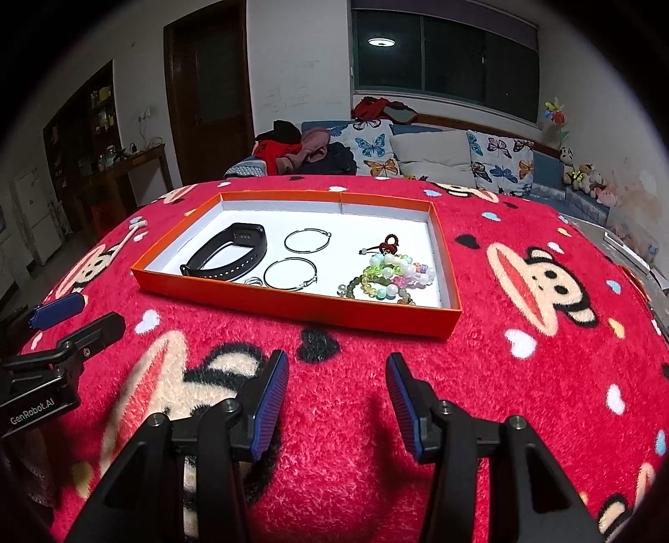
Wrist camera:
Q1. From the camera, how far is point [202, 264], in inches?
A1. 9.6 in, roughly.

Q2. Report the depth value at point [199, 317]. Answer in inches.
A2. Approximately 7.6 in.

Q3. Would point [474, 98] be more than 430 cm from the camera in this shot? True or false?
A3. False

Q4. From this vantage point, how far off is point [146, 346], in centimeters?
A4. 16.9 cm or so.

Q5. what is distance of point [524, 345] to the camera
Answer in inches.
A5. Point [524, 345] sits about 6.5 in away.

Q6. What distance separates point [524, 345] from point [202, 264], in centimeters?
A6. It comes to 31.3 cm.

